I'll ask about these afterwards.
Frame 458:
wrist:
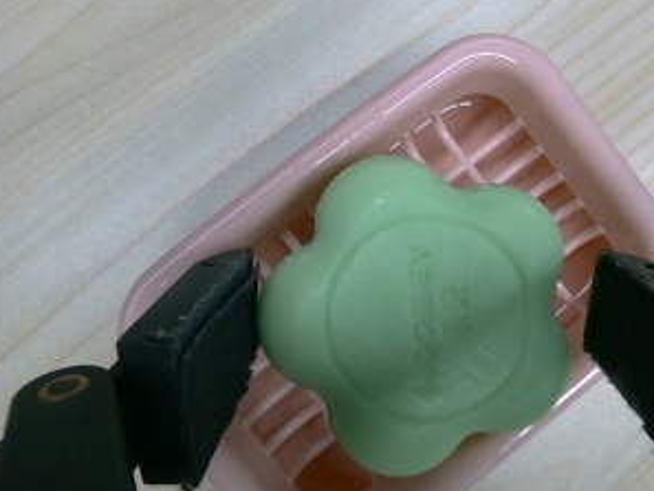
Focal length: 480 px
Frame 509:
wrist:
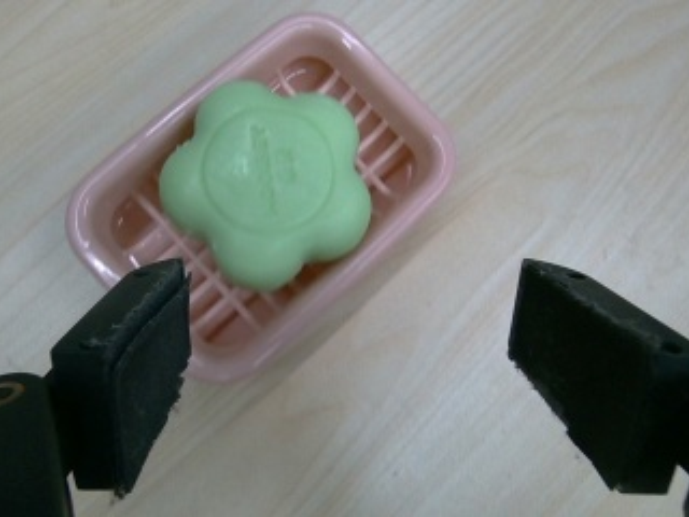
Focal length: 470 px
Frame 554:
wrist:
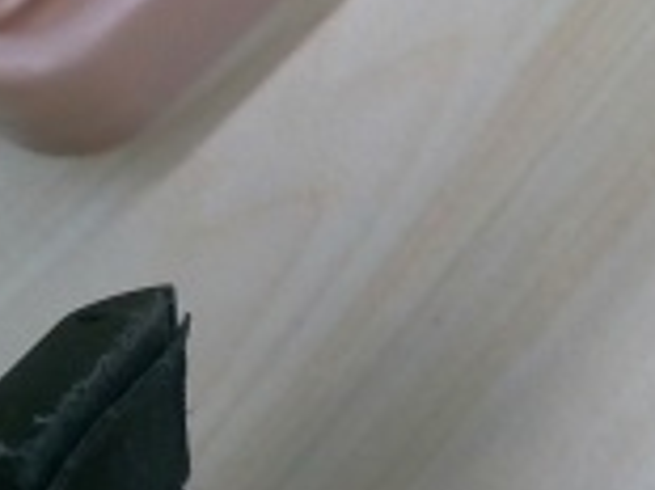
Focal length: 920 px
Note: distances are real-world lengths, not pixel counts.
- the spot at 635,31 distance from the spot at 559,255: 4.9 centimeters
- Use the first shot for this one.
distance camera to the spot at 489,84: 11.7 centimeters
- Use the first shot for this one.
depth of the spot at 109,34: 14.6 centimeters
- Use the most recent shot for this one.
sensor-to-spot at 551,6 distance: 18.1 centimeters
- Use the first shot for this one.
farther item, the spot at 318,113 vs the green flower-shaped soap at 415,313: the spot at 318,113
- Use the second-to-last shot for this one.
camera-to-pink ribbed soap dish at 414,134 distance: 17.4 centimeters
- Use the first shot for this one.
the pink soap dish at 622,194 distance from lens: 11.1 centimeters
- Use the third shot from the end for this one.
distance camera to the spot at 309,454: 12.5 centimeters
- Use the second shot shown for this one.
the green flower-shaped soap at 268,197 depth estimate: 13.4 centimeters
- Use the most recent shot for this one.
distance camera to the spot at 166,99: 17.6 centimeters
